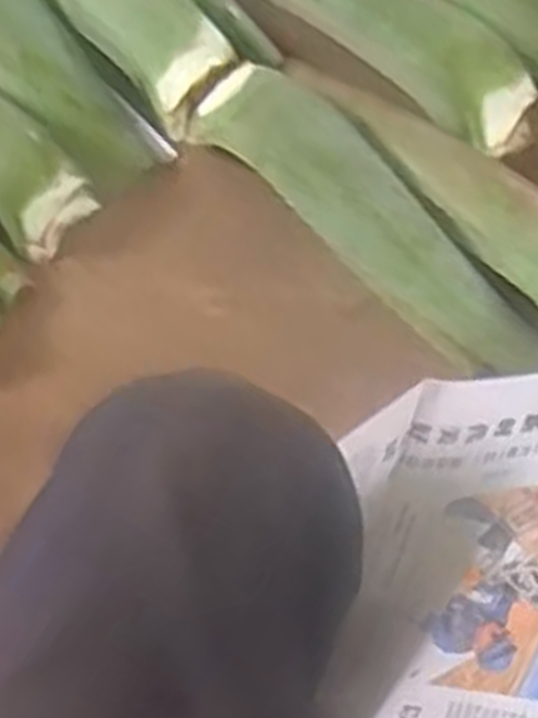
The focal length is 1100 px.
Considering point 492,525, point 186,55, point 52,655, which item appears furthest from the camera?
point 186,55

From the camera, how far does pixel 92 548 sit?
1.442ft

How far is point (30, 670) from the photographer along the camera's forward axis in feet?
1.399

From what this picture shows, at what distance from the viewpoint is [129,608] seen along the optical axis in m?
0.435

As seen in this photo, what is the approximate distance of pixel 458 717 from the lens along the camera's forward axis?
1.396 feet

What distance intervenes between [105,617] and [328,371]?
628 millimetres

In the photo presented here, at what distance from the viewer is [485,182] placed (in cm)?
101.6

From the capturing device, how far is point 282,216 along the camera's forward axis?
43.45 inches

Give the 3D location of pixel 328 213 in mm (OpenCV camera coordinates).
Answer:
(55, -130, 1024)

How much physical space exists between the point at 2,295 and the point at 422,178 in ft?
1.293

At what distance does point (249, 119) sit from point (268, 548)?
27.29 inches

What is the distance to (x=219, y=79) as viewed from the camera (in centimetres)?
109.1

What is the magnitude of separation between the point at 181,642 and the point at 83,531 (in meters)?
0.060

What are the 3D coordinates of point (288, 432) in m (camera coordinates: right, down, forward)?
(0.008, 0.031, 0.457)

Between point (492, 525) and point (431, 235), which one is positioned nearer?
point (492, 525)

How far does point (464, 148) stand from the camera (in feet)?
3.468

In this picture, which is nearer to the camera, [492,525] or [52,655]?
[52,655]

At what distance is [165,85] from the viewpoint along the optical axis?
1.096m

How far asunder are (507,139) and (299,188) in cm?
21.4

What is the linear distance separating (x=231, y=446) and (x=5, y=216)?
635 mm

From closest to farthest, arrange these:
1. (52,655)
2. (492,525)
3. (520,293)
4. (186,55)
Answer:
(52,655) → (492,525) → (520,293) → (186,55)

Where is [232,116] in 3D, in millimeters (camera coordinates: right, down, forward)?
(-33, -226, 1084)

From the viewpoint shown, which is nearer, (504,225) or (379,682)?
(379,682)
